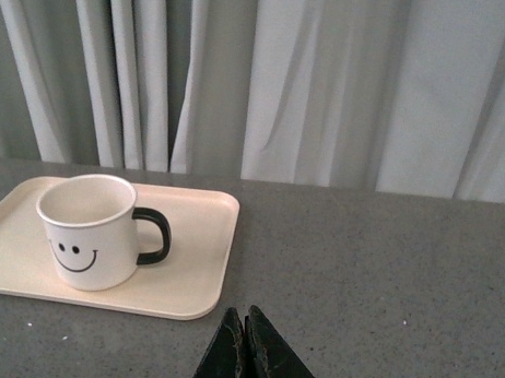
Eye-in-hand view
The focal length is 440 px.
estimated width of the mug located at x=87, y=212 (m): 0.103
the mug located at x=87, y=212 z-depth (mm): 466
